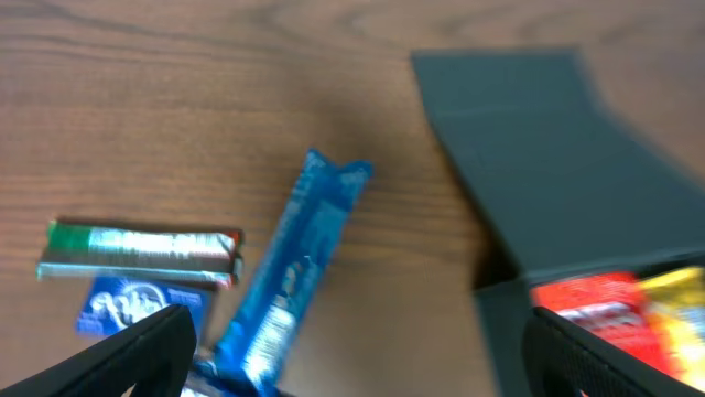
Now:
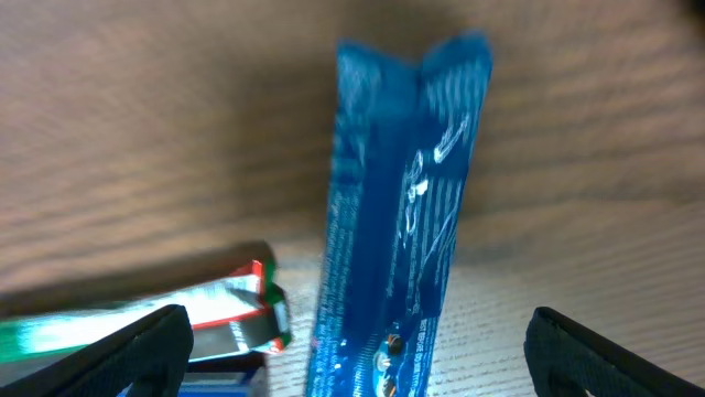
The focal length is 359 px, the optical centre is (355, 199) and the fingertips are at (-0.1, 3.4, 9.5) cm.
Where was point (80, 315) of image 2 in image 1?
[123, 232]
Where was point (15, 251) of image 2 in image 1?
[92, 197]
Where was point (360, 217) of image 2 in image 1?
[299, 212]
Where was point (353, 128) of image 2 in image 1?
[306, 178]
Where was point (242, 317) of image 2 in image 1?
[219, 258]
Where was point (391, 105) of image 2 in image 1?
[325, 175]
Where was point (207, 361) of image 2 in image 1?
[187, 280]
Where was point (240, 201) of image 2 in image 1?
[235, 204]
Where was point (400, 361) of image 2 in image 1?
[299, 277]
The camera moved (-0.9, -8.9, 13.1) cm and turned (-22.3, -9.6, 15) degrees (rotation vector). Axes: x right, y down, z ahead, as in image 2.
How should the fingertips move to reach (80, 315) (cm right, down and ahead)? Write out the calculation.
In image 1: (123, 232)
Lens distortion: small
Corrected for the turn = (123, 232) rotated by (22.3, 9.6, -15) degrees = (196, 142)
Shift in y = 142 - 315 = -173 px
Pixels from centre = 142 - 199 = -57 px
Depth = (focal length * move down - pixels from centre * move ahead) / shift = (359 * (-8.9) - (-57) * 13.1) / (-173) = (-3195.1 - (-746.7)) / (-173) = -2448.4 / (-173) = 14.2 cm
Right of the camera: about -11.0 cm
Down from the camera: about 4.7 cm
Offset = (right, down, depth) - fingertips = (-11.0, 4.7, 14.2) - (-0.1, 3.4, 9.5) = (-10.9, 1.3, 4.7) cm
Between the fingers? no
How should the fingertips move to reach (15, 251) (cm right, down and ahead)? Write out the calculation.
In image 1: (92, 197)
Lens distortion: small
Corrected for the turn = (92, 197) rotated by (22.3, 9.6, -15) degrees = (156, 118)
Shift in x = 156 - 15 = 141 px
Pixels from centre = 156 - 355 = -199 px
Depth = (focal length * move right - pixels from centre * move ahead) / shift = (359 * (-0.9) - (-199) * 13.1) / 141 = (-323.1 - (-2606.9)) / 141 = 2283.8 / 141 = 16.2 cm
Right of the camera: about -15.5 cm
Down from the camera: about 2.4 cm
Offset = (right, down, depth) - fingertips = (-15.5, 2.4, 16.2) - (-0.1, 3.4, 9.5) = (-15.4, -1.0, 6.7) cm
Between the fingers? no
